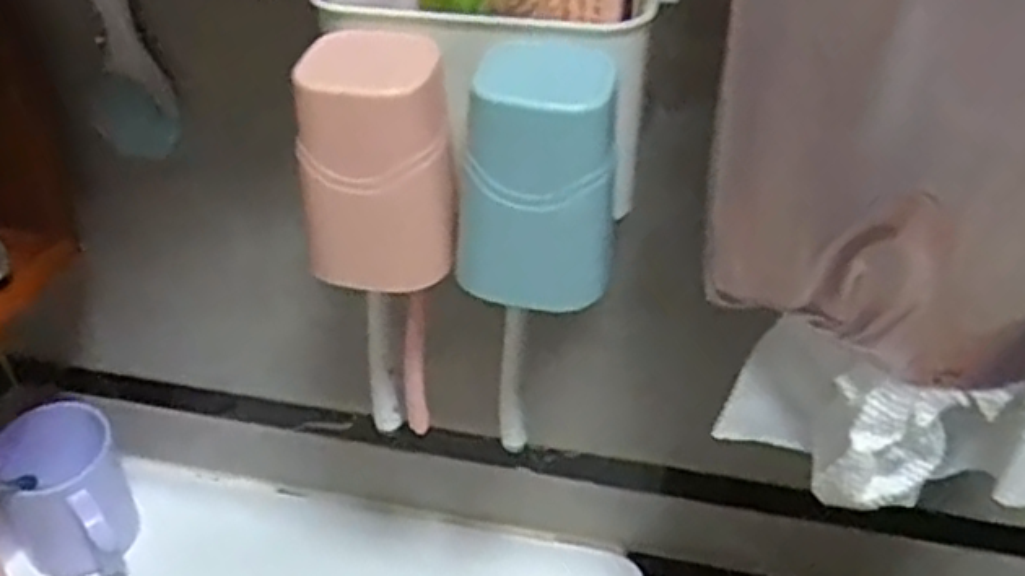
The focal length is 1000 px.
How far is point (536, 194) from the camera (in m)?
0.383
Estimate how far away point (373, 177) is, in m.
0.403
